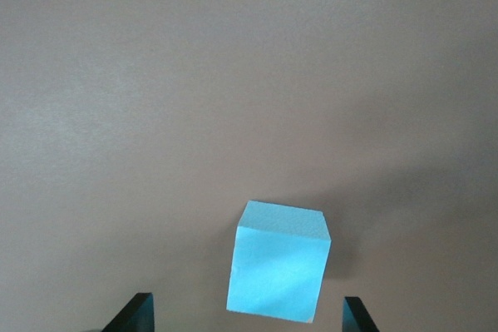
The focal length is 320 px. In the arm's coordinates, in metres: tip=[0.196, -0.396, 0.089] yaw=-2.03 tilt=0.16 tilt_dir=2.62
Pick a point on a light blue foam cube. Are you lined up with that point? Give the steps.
Light blue foam cube: at (281, 240)
Where the gripper would land: (252, 272)
Gap right in the picture ~ 0.018 m
Gap up in the picture ~ 0.021 m
Picture right, in the arm's axes = (cos(yaw), sin(yaw)) = (cos(-2.03), sin(-2.03)) = (-0.443, -0.896)
Picture up, in the arm's axes = (-sin(yaw), cos(yaw)) = (0.896, -0.443)
Move = gap right * picture right + gap up * picture up = 0.018 * (-0.443, -0.896) + 0.021 * (0.896, -0.443) = (0.011, -0.025) m
New position = tip + move = (0.196, -0.396) + (0.011, -0.025) = (0.207, -0.421) m
Distance to move = sqrt(0.011**2 + (-0.025)**2) = 0.027 m
Lined up (within 0.02 m)? 0.027 >= 0.02, so no
